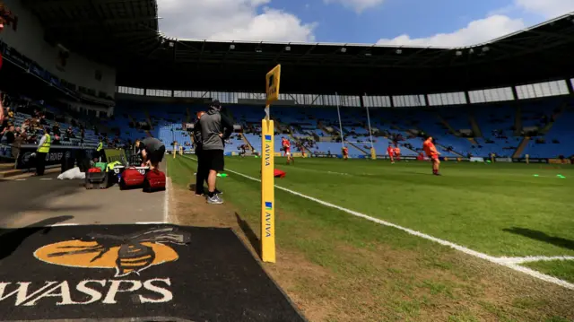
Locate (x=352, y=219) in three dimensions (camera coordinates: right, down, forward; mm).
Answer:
(999, 884, 4527)

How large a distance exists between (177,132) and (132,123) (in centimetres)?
705

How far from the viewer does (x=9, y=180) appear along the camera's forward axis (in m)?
9.06

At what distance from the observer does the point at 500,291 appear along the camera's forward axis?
2.21 meters

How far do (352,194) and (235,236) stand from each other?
13.9ft

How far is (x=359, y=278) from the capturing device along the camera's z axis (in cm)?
244

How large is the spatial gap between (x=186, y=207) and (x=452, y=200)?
18.1 feet

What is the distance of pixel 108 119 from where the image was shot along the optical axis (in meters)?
44.6

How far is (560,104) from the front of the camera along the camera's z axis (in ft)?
152

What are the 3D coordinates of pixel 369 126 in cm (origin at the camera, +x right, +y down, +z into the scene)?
(1415, -597, 5094)

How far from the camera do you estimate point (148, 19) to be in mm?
28406

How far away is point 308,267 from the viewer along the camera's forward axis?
2682 mm

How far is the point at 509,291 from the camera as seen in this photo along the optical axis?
2.20 m

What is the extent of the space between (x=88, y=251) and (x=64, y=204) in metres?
3.45

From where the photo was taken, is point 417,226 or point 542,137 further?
point 542,137

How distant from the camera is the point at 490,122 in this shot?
1989 inches

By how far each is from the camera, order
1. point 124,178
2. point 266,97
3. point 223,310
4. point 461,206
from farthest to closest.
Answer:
point 124,178 > point 461,206 > point 266,97 > point 223,310

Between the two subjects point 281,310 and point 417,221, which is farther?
point 417,221

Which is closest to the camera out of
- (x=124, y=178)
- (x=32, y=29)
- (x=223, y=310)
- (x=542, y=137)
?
(x=223, y=310)

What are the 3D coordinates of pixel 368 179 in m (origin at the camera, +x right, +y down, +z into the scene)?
(3.00, 0.70, 11.02)

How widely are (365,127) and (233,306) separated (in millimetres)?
55091

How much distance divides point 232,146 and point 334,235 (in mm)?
44121

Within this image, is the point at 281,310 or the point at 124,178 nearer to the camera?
the point at 281,310
